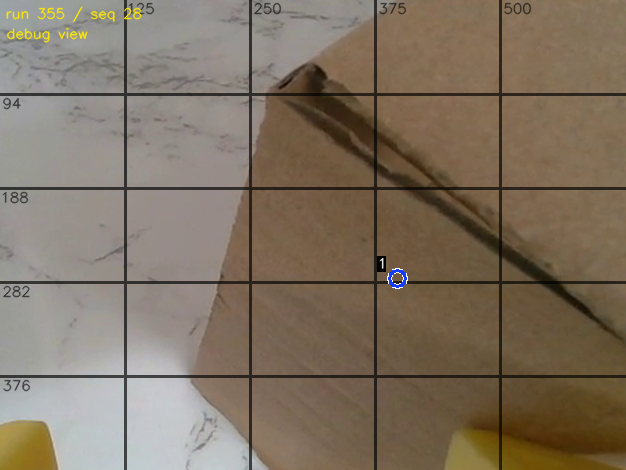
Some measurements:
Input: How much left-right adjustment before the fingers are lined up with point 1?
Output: Right: 0.019 m
